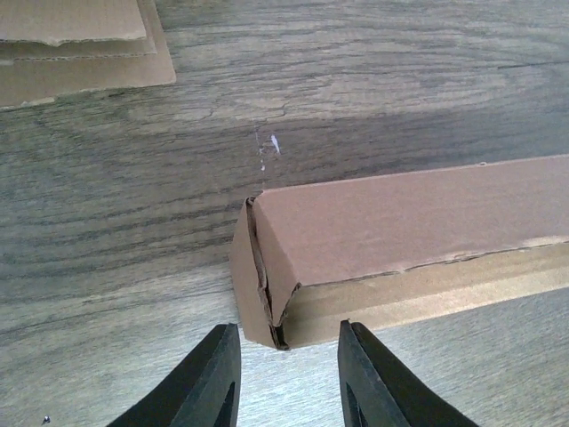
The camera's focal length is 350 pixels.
### Tell me how far into the scene the spot at pixel (x=420, y=45) sits, measured from the camera. Use centimetres.
It's roughly 25.0 centimetres from the lens.

### Of the spot at pixel (x=165, y=303) and the spot at pixel (x=337, y=49), which has the smaller depth?
Going with the spot at pixel (x=165, y=303).

### Farther one, the spot at pixel (x=107, y=19) or the spot at pixel (x=521, y=329)?
That would be the spot at pixel (x=521, y=329).

